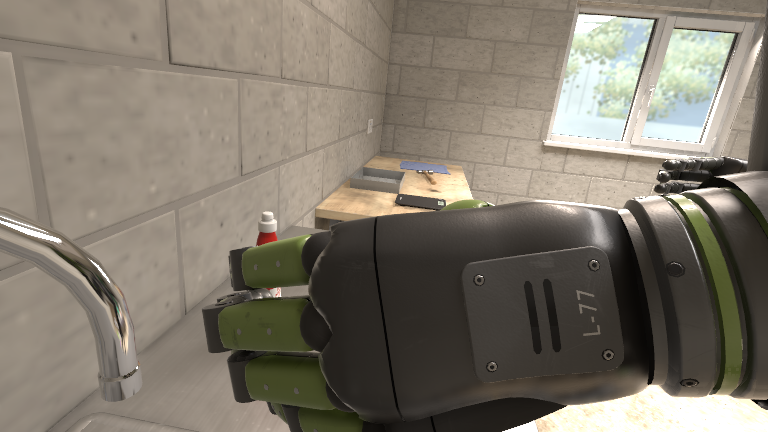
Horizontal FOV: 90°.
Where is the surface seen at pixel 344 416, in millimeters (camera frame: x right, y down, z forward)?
(-13, 66, 127)

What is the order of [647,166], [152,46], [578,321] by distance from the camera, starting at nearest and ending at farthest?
[578,321] < [152,46] < [647,166]

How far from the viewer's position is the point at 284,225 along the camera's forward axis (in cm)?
119.2

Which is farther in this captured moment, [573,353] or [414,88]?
[414,88]

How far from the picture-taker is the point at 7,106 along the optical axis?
37.9cm

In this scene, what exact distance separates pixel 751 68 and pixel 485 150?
1.847 meters

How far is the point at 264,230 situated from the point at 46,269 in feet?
1.332

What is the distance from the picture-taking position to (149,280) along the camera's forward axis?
0.617m

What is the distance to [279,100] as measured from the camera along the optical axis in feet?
3.367

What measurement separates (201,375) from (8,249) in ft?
1.421

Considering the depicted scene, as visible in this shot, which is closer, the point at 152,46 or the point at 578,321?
the point at 578,321

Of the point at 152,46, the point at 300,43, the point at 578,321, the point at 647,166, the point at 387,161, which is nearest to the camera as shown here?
the point at 578,321

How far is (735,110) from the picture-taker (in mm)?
2739

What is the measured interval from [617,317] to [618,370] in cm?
1.6

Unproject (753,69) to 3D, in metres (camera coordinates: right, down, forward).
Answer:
(2.544, -1.009, 2.637)

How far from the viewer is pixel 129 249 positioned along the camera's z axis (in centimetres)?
56.6

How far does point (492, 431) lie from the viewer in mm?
118

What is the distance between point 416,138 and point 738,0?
230.3 cm

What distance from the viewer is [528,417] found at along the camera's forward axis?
11.8cm

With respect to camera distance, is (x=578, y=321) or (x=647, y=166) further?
(x=647, y=166)

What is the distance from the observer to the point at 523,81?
112.34 inches

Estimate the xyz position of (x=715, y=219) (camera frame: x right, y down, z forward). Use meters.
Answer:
(0.085, 0.001, 0.098)

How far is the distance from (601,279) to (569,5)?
3.221m
